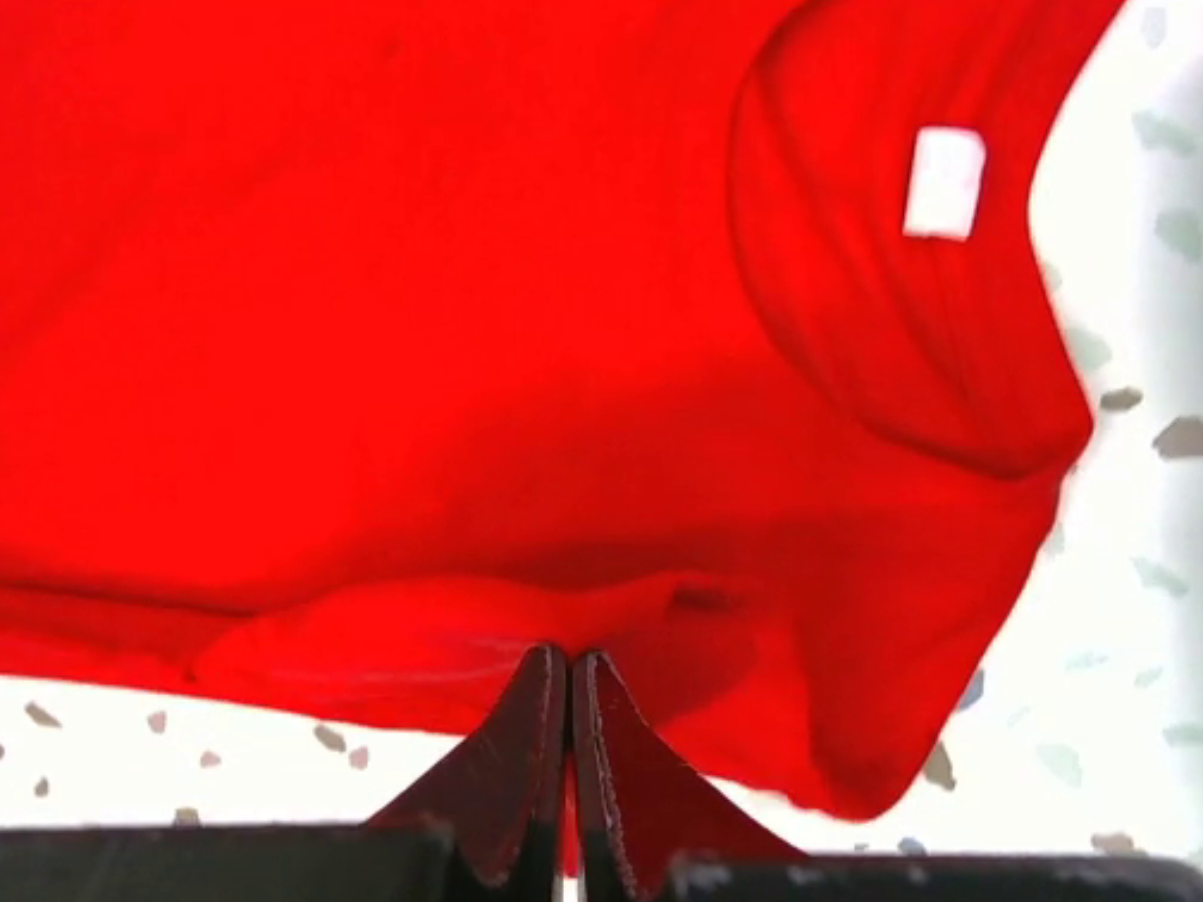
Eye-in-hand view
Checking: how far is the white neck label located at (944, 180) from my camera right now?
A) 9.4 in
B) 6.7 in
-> A)
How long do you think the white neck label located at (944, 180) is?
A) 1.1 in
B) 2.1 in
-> A)
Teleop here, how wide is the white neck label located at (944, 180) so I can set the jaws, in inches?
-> 0.7 in
